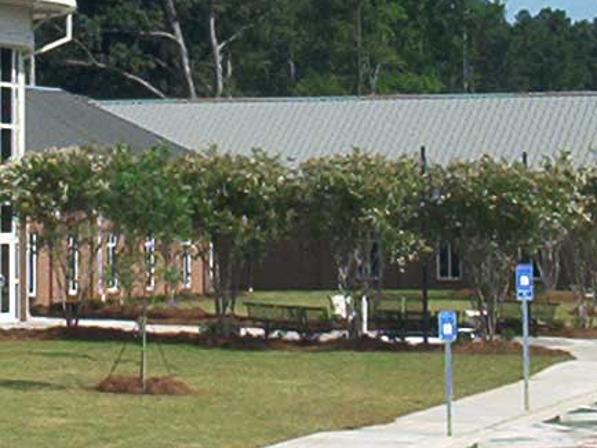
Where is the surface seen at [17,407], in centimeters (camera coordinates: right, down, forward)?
(-411, 271, 3176)

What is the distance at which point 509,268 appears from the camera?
48.8m

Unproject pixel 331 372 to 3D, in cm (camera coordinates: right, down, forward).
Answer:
(56, 268, 3981)

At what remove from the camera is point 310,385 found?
3702cm

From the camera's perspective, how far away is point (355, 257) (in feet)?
161

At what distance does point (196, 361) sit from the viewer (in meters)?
42.1

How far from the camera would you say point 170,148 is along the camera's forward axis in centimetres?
6853

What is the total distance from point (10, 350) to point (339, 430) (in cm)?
1513

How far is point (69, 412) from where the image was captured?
103ft

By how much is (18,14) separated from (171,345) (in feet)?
32.7

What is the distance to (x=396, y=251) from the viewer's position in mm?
45693

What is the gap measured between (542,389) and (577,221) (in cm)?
1232

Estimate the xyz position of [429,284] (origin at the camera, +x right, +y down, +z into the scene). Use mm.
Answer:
(4335, 2045, 75319)

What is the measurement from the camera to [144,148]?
68.0 meters

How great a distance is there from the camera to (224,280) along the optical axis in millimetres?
49828
